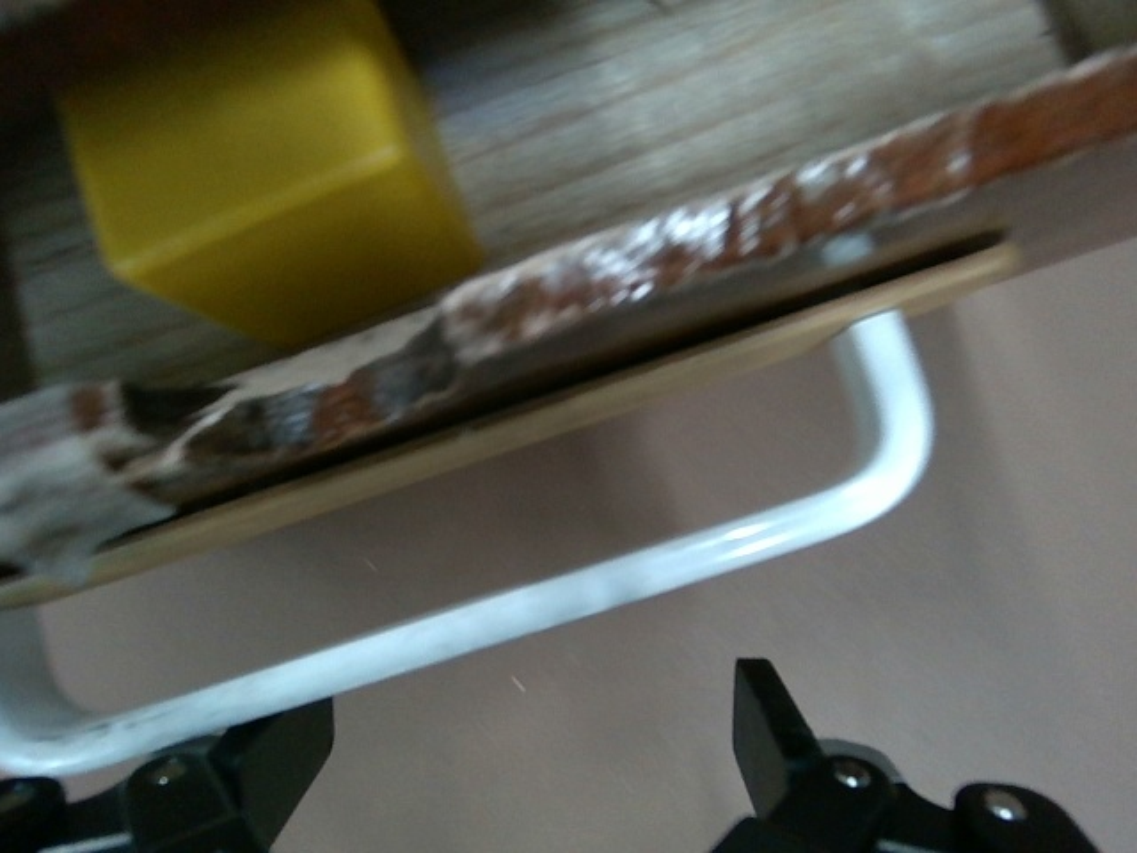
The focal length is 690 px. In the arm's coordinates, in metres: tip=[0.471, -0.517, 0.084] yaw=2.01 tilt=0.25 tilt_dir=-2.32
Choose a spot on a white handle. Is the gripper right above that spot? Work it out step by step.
White handle: pixel (48, 736)
Going straight down, the gripper lands at: (570, 637)
Offset right in the picture ≈ -0.077 m
Offset up in the picture ≈ 0.004 m
Picture right, in the arm's axes = (cos(yaw), sin(yaw)) = (cos(2.01), sin(2.01)) = (-0.425, 0.905)
Picture up, in the arm's axes = (-sin(yaw), cos(yaw)) = (-0.905, -0.425)
Move = offset right × picture right + offset up × picture up = -0.077 × (-0.425, 0.905) + 0.004 × (-0.905, -0.425) = (0.029, -0.071) m
Target = tip + move = (0.471, -0.517) + (0.029, -0.071) = (0.500, -0.588) m
Distance to move = √(0.029² + (-0.071)²) = 0.077 m
Lined up (within 0.02 m)? 0.077 ≥ 0.02, so no
